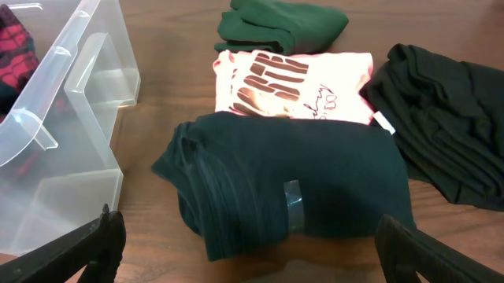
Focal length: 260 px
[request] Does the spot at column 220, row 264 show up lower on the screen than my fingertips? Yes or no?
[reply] yes
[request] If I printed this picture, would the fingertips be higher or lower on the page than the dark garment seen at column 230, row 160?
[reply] lower
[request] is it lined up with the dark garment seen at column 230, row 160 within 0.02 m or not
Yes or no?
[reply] no
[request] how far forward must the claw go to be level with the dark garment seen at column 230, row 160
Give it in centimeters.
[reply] 11.5
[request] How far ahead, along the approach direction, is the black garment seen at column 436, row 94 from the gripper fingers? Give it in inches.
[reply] 6.5
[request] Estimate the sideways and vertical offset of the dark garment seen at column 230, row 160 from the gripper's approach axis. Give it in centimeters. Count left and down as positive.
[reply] [1.7, 3.3]
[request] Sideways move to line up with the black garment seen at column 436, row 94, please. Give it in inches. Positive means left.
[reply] -6.9
